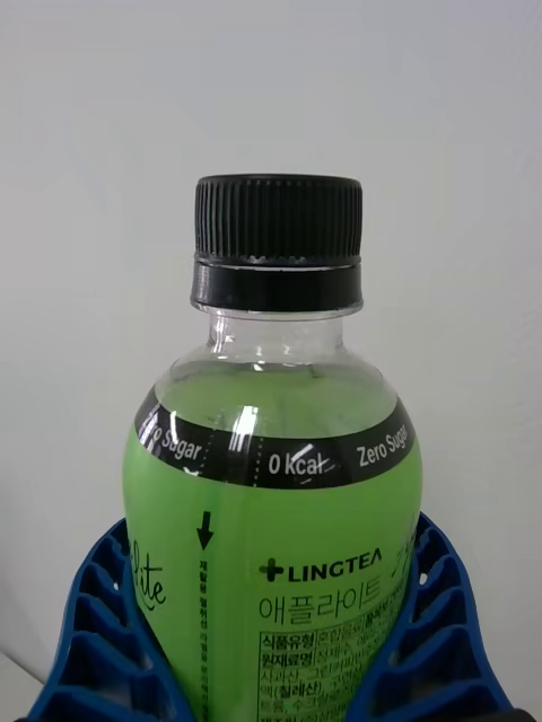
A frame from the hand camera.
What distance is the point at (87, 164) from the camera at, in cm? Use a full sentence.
The point at (87, 164) appears at a camera distance of 27.0 cm.
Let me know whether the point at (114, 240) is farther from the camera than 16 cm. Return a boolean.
True
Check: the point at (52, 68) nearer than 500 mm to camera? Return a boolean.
True
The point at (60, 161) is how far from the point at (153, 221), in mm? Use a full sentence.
As the crow flies, the point at (153, 221) to the point at (60, 161) is 81 mm.
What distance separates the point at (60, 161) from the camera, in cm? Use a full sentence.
Measured from the camera, the point at (60, 161) is 28.1 cm away.
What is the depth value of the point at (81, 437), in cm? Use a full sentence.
The point at (81, 437) sits 36.1 cm from the camera.
